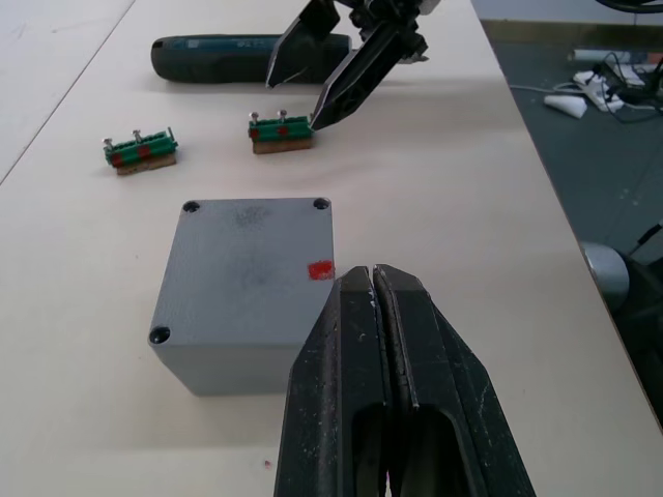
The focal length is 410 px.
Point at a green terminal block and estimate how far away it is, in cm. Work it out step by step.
Pixel: (148, 152)
Endpoints: (106, 157), (177, 143)
Size in the image = sqrt((177 - 106)**2 + (157 - 143)**2) = 72 px
True size ~ 4.9 cm
Distance from the camera = focal length * true size / size in the image = 410 * 4.9 / 72 = 27.9 cm
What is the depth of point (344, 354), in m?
0.063
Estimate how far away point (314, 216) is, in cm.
19.6
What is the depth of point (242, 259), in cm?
18.0
